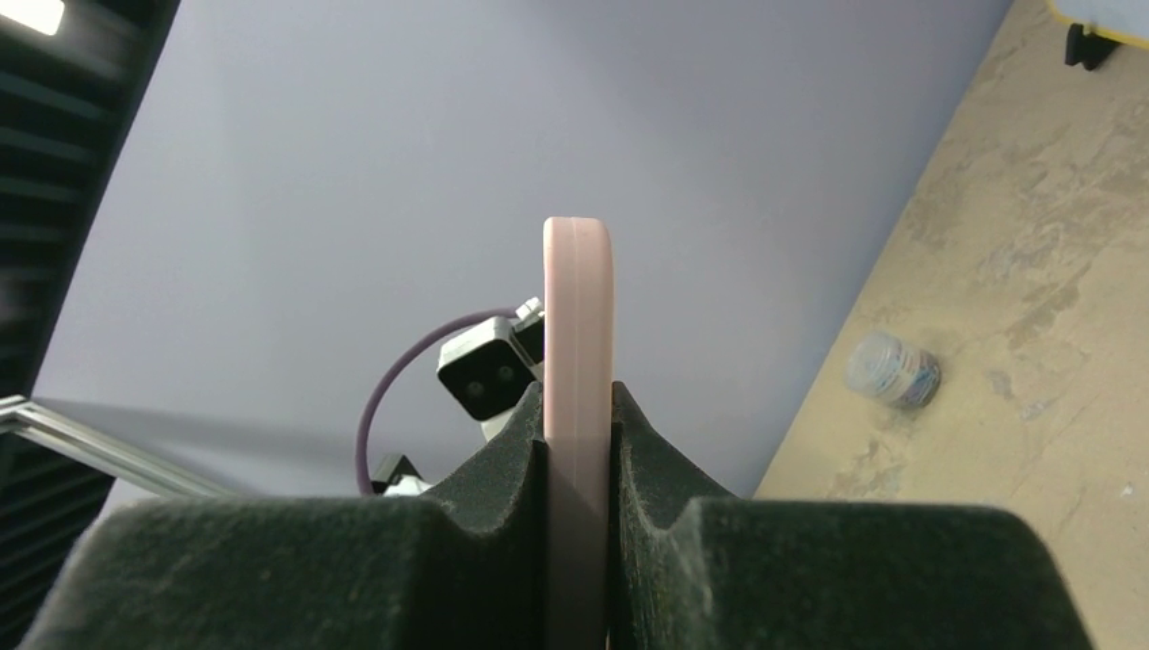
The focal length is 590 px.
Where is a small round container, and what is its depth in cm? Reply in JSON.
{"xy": [892, 369], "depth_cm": 48.8}
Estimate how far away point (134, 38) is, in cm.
237.0
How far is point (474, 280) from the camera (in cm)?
74.8
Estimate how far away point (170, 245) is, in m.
0.760
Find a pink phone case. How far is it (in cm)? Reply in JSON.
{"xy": [576, 237], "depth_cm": 10.7}
